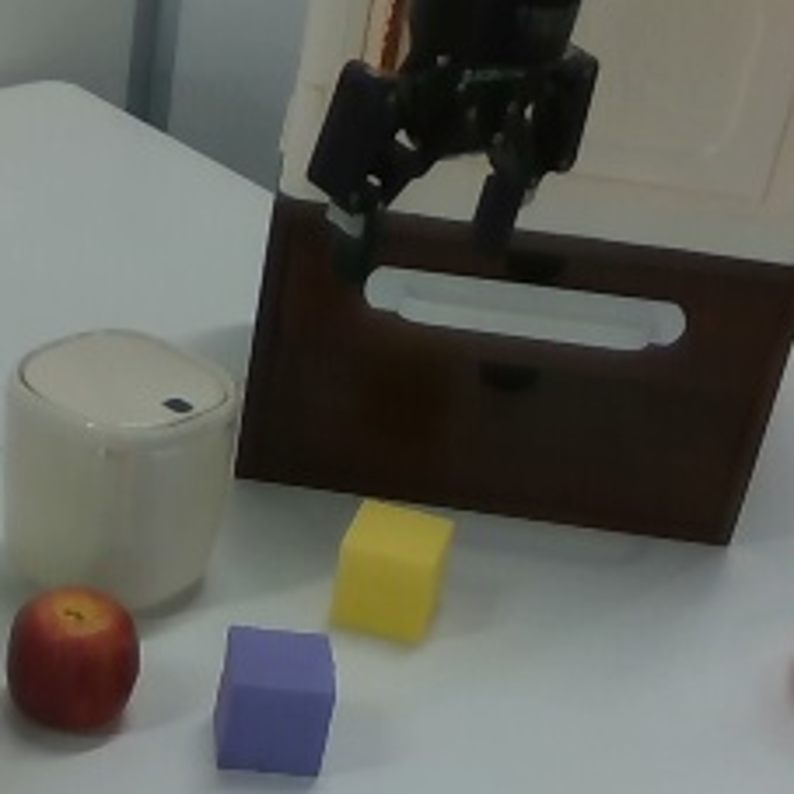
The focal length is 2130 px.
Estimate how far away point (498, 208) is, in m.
1.041
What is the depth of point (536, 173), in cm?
102.4
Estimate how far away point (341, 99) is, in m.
0.950
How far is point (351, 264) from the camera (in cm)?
99.6
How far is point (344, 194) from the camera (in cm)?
95.7
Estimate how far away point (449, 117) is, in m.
0.961
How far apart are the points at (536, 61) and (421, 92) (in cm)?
5.2
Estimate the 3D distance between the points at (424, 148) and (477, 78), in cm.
3.9
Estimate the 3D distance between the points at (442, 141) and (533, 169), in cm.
7.7
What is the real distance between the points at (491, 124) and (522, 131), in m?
0.017
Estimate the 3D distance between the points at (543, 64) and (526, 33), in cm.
2.1
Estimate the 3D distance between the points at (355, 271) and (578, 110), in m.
0.135
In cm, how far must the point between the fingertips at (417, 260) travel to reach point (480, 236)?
4.4
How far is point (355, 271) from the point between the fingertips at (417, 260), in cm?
5.0
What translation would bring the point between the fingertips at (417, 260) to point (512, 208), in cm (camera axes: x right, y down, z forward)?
4.6, -2.6, 0.1
